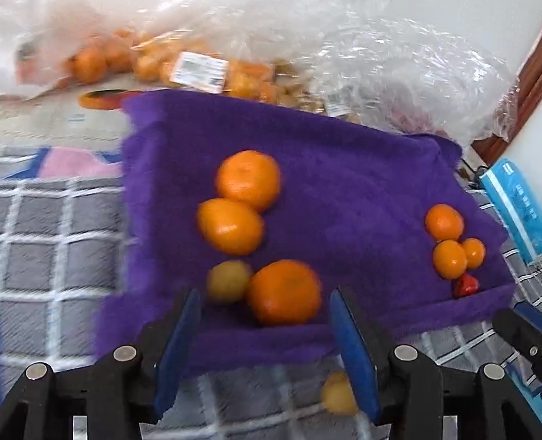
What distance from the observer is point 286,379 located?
16.1 cm

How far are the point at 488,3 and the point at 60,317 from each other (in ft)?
2.250

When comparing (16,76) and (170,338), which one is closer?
(170,338)

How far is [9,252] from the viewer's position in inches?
5.58

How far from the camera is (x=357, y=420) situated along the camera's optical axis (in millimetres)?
154

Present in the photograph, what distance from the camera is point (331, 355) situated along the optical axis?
172 mm

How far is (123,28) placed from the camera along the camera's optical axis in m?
0.288

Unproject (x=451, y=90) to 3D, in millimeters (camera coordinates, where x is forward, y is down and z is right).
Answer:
(304, -152, 216)

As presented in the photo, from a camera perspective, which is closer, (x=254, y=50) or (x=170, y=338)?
(x=170, y=338)

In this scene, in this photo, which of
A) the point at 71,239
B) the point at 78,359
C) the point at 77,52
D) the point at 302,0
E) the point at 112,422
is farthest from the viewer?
the point at 302,0

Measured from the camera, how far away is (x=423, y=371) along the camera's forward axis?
0.217 ft

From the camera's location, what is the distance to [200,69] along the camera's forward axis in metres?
0.292

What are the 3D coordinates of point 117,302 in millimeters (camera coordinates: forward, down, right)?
(115, 34, -63)

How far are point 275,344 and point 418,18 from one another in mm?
492

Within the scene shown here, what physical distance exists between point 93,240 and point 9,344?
0.083m

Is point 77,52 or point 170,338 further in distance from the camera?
point 77,52

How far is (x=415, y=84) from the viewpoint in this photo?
313 mm

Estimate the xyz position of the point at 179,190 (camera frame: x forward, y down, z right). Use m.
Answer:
(0.192, -0.019, -0.058)

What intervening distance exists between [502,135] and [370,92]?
0.324 meters

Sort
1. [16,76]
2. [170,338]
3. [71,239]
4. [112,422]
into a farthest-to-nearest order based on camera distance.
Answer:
1. [16,76]
2. [71,239]
3. [170,338]
4. [112,422]

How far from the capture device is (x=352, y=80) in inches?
12.41

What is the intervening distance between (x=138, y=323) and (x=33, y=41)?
0.220 m

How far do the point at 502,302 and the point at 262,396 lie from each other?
0.774 feet
